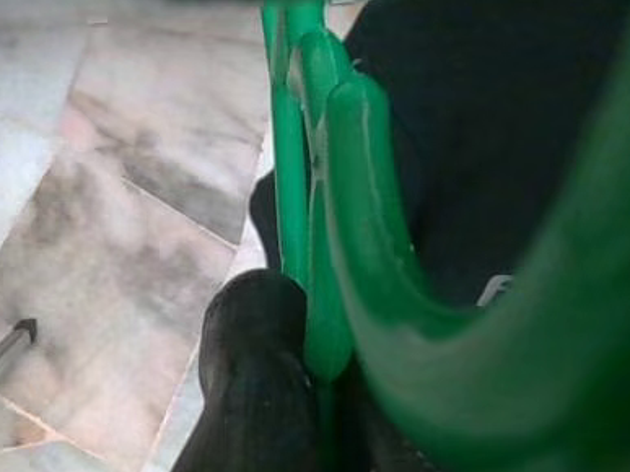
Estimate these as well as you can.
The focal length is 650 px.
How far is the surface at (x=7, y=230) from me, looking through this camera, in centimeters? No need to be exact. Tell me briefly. Somewhere near 88 centimetres.
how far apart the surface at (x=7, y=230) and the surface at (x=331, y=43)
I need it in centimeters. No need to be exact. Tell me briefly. Estimated: 88 centimetres.
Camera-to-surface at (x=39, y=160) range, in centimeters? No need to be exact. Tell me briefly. Maybe 93 centimetres.
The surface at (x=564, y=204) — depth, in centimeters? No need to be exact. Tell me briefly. About 7 centimetres from the camera.
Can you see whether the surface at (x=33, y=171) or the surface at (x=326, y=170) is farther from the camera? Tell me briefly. The surface at (x=33, y=171) sits farther back.
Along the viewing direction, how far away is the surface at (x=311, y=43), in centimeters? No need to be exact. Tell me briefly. Roughly 12 centimetres from the viewpoint.
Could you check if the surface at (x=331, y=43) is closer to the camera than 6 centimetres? no
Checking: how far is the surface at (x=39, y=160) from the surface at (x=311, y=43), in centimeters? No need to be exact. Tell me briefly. Somewhere around 91 centimetres.
